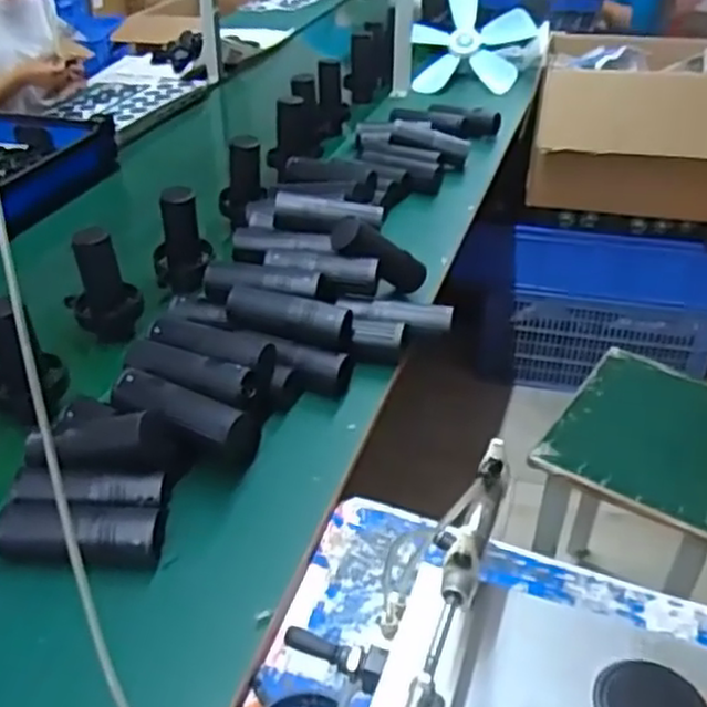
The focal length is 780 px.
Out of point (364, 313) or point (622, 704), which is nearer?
point (622, 704)

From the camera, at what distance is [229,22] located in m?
2.696

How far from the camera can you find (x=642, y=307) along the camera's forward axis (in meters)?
2.097

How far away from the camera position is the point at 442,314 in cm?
111.1

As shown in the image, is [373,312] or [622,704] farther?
[373,312]

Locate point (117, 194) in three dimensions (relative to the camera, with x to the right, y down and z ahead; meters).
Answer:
(-0.535, -0.361, 1.734)

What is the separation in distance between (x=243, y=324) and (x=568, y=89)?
113.5cm

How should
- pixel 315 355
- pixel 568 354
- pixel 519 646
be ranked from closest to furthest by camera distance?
1. pixel 519 646
2. pixel 315 355
3. pixel 568 354

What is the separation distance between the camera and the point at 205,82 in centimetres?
218.5

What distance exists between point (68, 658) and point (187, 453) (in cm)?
24.4

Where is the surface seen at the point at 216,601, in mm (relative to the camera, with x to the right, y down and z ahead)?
(-144, 258, 802)

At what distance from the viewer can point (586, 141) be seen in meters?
1.858

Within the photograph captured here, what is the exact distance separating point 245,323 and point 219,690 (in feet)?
1.535

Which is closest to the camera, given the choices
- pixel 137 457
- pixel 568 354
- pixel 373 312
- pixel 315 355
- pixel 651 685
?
pixel 651 685

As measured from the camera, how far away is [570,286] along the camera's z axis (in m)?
2.123

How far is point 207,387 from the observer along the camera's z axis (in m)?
0.859

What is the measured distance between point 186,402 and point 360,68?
152.7 centimetres

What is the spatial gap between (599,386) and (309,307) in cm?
46.5

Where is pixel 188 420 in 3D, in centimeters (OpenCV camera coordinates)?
(-17.9, 7.3, 83.3)

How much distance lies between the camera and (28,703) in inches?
26.65

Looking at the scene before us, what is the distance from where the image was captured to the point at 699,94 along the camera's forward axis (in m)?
1.799

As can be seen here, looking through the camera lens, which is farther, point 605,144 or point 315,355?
point 605,144

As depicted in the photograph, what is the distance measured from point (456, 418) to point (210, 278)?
135.3 cm
